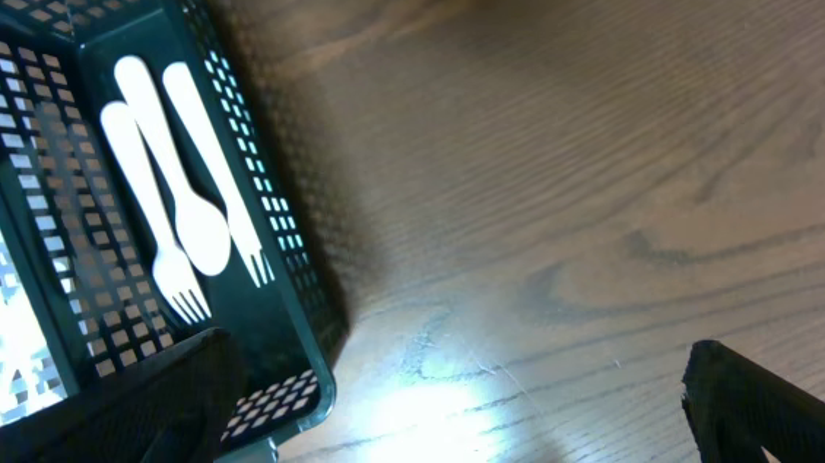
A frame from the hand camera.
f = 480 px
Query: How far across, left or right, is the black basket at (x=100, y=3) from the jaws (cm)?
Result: Approximately 23.2cm left.
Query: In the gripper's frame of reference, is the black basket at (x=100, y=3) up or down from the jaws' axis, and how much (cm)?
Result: 6.0cm up relative to the gripper axis.
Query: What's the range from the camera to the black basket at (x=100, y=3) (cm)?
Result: 29.9cm from the camera.
